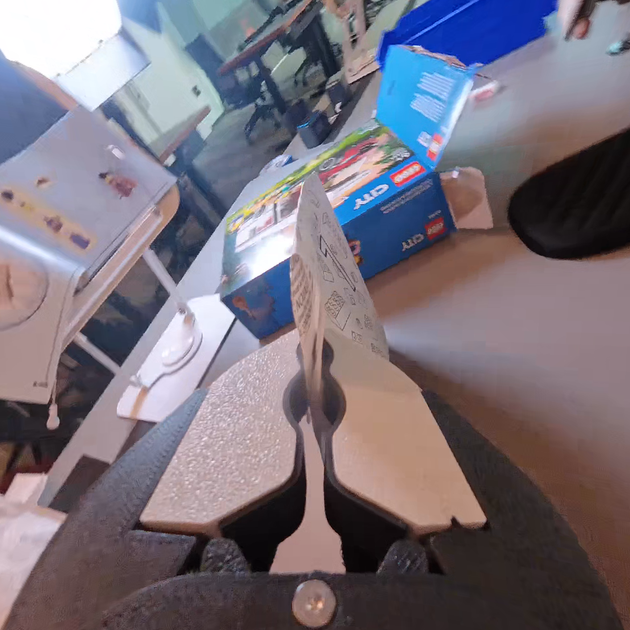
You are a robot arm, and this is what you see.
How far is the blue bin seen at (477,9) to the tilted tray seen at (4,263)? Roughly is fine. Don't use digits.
seventy-seven centimetres
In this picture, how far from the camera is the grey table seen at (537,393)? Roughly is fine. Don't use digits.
twenty-five centimetres
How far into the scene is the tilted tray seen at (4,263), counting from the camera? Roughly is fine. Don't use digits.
thirty-three centimetres
